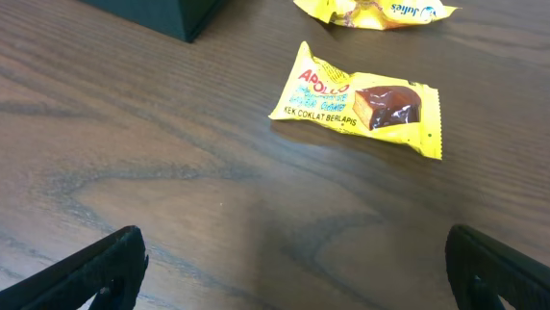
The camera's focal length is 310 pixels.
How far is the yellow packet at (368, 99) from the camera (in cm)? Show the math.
Actual size ≈ 10.2 cm
Edge pixels: (288, 80), (439, 117)
Size in pixels = √((439 - 288)² + (117 - 80)²) = 155 px
Depth = focal length × actual size / size in pixels = 310 × 10.2 / 155 = 20.4 cm
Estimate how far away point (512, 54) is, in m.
0.274
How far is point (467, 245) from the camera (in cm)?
8.1
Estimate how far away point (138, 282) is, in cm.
9.6
